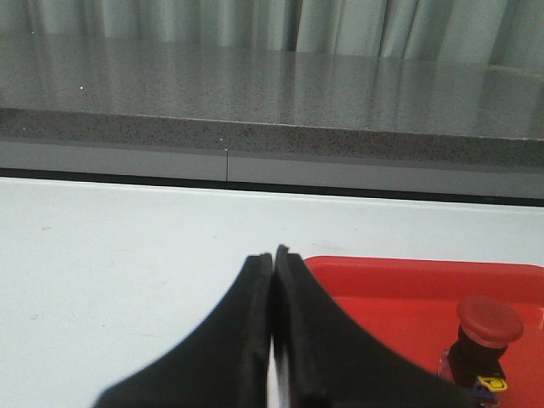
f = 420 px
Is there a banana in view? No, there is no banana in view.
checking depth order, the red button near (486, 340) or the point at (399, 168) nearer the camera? The red button near (486, 340), I think.
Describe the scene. Dark gripper fingers reach in from the bottom over a white surface. To the right is a red tray or bin holding a dark object with a round red top. A speckled grey ledge and a pale, vertically folded backdrop are behind.
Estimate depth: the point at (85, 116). I'd say 52.1 cm.
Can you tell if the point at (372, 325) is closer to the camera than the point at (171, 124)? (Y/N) Y.
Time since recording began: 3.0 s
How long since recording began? It has been 3.0 s since recording began.
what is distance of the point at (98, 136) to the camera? Estimated at 53.3 cm.
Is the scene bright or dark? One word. Bright
